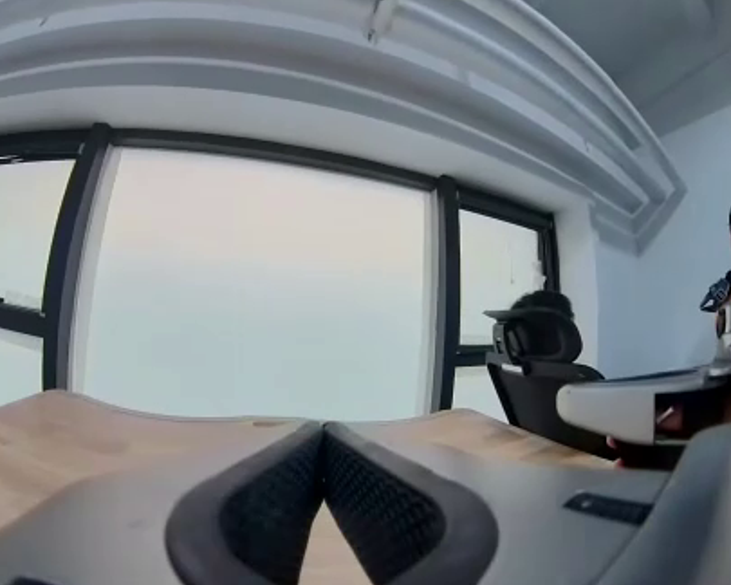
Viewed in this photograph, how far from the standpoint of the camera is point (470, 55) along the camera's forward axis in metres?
0.772

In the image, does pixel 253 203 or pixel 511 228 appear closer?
pixel 253 203

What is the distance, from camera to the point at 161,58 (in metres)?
0.612

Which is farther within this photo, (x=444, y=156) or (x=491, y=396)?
(x=491, y=396)

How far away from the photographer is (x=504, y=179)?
4.232 feet

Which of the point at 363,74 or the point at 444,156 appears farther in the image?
the point at 444,156

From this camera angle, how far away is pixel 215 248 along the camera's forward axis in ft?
3.201

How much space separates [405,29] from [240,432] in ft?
4.259

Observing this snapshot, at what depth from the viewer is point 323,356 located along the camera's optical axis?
3.646ft

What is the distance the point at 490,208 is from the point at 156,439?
1.693m

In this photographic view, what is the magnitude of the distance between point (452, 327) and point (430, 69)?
3.609ft

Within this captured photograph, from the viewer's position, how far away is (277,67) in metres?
0.777

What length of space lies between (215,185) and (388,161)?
2.601ft

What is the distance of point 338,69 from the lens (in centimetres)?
86.0

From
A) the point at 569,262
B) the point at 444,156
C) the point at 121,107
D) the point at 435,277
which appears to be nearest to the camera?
the point at 121,107

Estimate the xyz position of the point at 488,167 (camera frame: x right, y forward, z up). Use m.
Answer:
(0.597, 1.191, 0.584)

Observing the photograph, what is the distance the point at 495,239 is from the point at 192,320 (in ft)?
5.152

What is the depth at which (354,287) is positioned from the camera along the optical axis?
3.890 feet

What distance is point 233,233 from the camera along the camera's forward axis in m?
1.007

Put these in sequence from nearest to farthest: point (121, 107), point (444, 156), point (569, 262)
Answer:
point (121, 107) → point (444, 156) → point (569, 262)

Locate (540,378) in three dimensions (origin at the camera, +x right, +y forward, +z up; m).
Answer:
(0.479, 0.682, -0.233)

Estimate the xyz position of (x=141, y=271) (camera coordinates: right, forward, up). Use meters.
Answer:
(-0.877, 0.855, 0.074)

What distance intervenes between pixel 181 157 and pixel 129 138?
25.9cm
